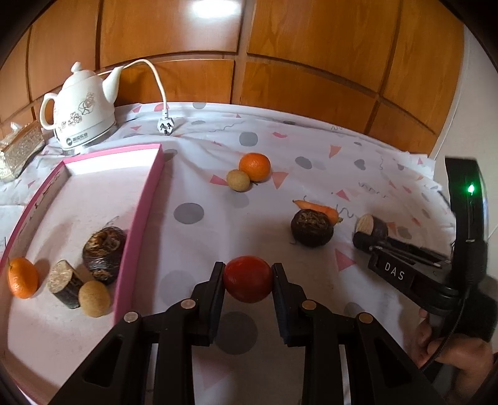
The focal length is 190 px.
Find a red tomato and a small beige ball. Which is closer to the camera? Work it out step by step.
Red tomato: at (247, 279), depth ≈ 10.1 cm
Small beige ball: at (238, 180), depth ≈ 21.1 cm
Compare the depths: 10.1 < 21.1
Closer to the camera: red tomato
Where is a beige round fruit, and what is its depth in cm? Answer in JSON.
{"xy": [94, 298], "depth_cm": 9.0}
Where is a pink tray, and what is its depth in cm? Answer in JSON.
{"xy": [140, 231], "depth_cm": 14.6}
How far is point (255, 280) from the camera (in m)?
0.101
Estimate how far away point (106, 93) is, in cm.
24.4
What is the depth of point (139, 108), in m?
0.344
